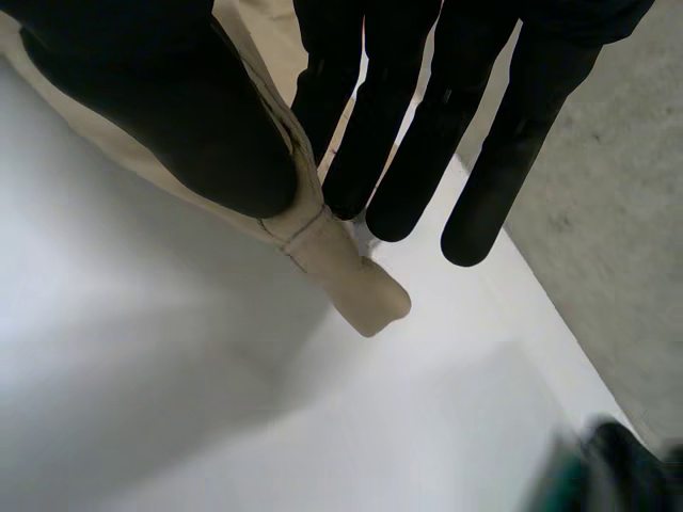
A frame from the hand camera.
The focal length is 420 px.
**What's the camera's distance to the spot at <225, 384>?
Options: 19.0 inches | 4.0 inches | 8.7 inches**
8.7 inches

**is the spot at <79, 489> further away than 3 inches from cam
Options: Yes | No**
Yes

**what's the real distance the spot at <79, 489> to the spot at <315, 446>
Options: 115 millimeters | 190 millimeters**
115 millimeters

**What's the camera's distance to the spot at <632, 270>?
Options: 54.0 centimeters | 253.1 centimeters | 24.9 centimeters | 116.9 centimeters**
54.0 centimeters

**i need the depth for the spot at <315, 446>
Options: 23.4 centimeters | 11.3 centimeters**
23.4 centimeters

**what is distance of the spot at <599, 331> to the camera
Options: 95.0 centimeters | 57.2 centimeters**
57.2 centimeters

